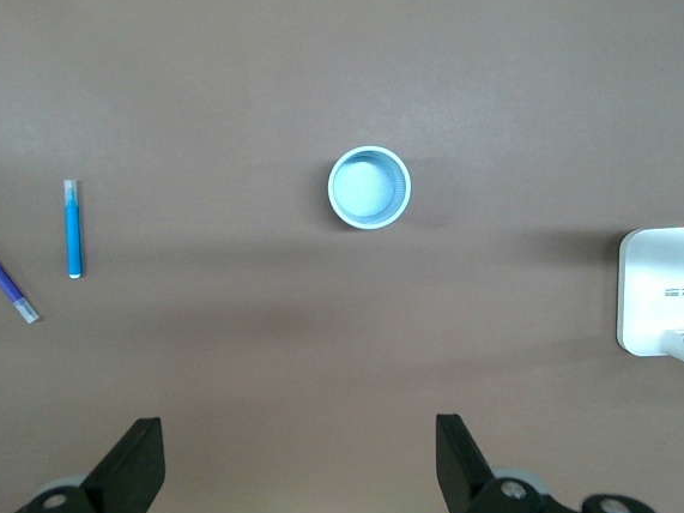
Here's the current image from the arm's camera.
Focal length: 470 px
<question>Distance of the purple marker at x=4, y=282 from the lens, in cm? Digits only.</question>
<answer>61.8</answer>
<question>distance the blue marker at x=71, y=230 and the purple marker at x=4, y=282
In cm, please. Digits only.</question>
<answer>12.5</answer>
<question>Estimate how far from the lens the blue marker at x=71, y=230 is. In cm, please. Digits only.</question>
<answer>60.4</answer>
